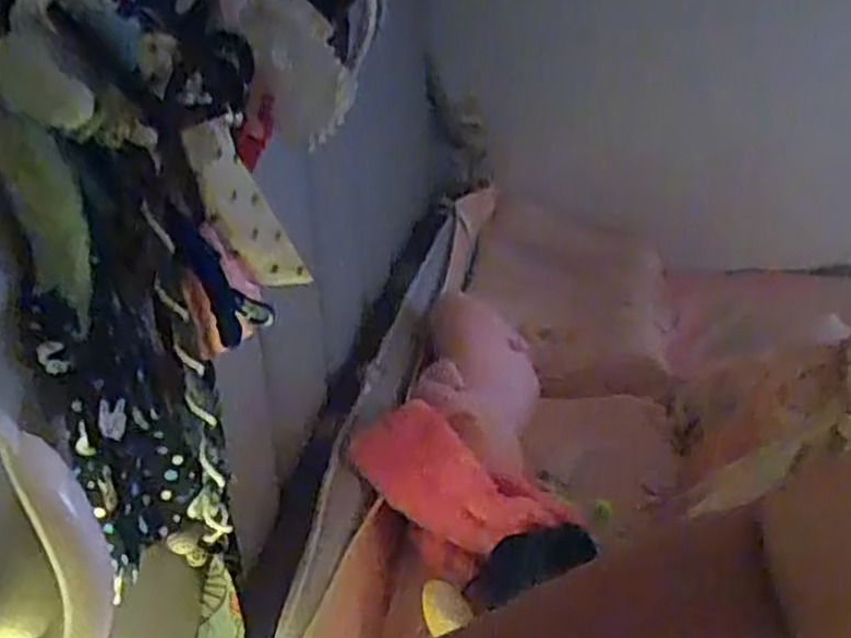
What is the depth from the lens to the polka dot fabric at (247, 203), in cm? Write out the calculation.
Opposite edges: (191, 126), (283, 287)
Real span parallel to the image plane ~ 10.6 cm
Span in the image = sqrt((283 - 191)**2 + (287 - 126)**2) = 185 px
Focal length ~ 860 px
Distance = focal length * real span / span in the image = 860 * 10.6 / 185 = 49.3 cm
